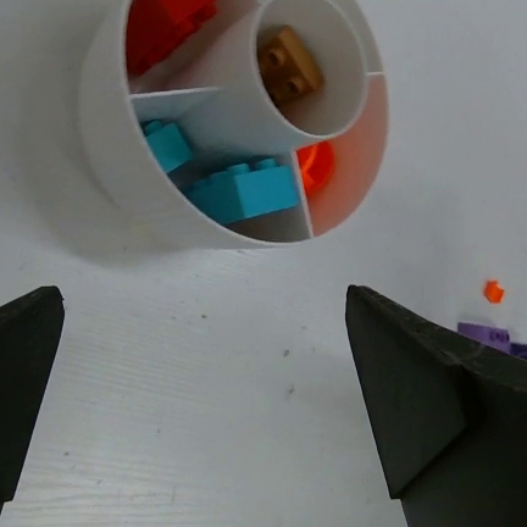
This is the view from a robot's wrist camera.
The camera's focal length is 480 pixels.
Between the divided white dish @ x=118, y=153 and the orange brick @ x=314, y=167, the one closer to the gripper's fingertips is the divided white dish.
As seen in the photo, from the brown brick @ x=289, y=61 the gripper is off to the left.
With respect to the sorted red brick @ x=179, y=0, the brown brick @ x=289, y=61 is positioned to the right in the frame.
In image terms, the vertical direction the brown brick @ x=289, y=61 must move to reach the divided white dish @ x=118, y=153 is down.
